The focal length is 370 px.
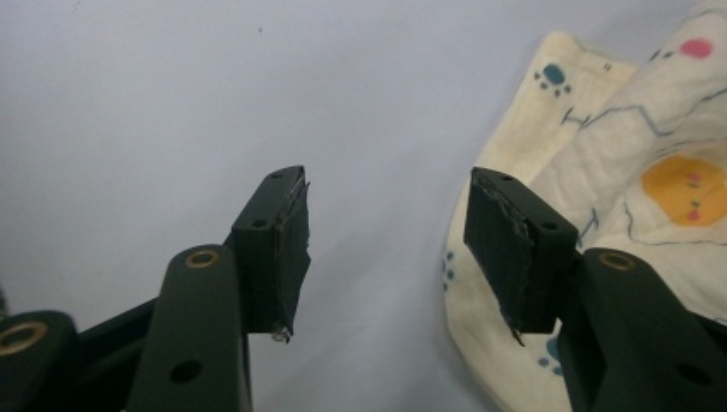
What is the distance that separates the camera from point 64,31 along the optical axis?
188 millimetres

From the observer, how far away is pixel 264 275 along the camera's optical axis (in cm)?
7.8

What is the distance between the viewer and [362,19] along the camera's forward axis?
0.189 metres

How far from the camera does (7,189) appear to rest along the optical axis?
6.18 inches

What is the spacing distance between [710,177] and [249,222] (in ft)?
0.590

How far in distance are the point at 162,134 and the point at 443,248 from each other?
133mm

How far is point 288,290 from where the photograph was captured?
0.085 meters

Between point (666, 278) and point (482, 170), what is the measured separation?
3.48 inches

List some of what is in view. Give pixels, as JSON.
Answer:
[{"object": "cloth", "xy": [618, 172]}]

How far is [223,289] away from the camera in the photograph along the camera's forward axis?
0.066 meters

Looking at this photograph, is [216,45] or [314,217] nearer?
[314,217]

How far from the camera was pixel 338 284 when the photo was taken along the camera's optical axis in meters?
0.142

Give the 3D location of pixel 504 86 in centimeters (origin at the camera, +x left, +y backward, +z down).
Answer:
(-6.6, -17.3, -5.6)

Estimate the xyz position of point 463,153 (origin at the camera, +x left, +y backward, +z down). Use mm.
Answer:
(-43, -161, -23)

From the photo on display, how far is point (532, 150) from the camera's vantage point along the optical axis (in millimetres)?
161

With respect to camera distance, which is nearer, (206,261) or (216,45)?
(206,261)

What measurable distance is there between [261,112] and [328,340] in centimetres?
10.4

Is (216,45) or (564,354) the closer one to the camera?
(564,354)
